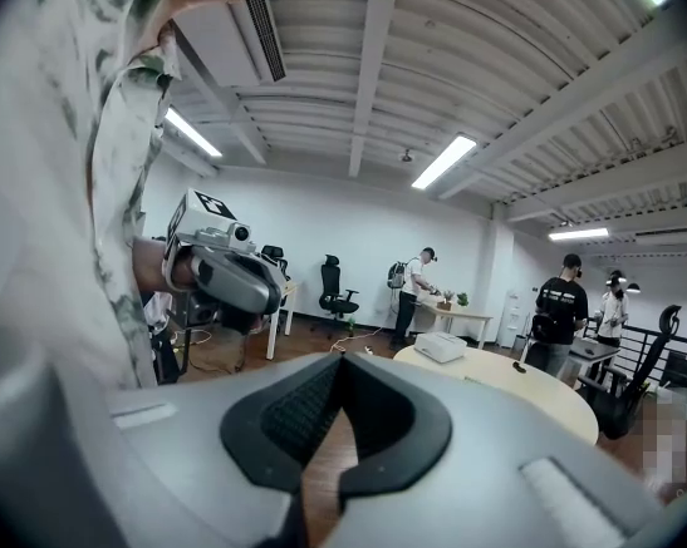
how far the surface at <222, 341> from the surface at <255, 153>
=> They're about 115.3 in apart.
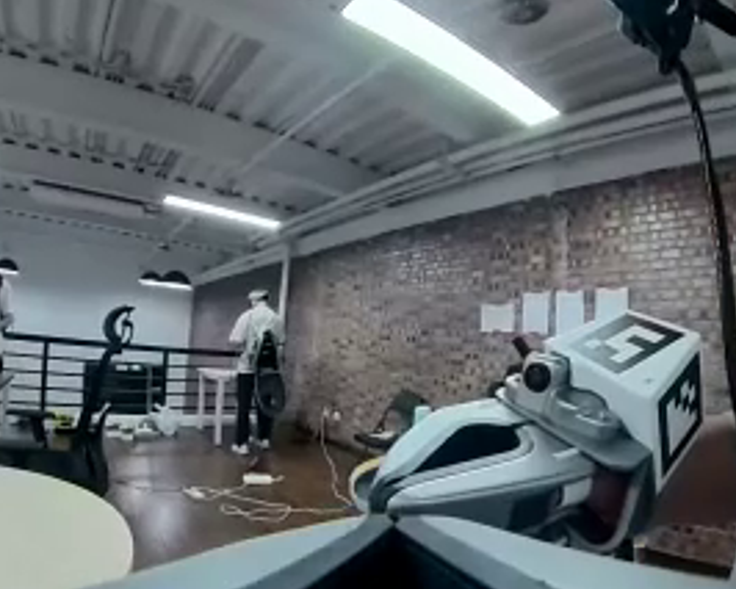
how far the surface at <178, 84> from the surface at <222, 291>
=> They're about 136.1 in apart.
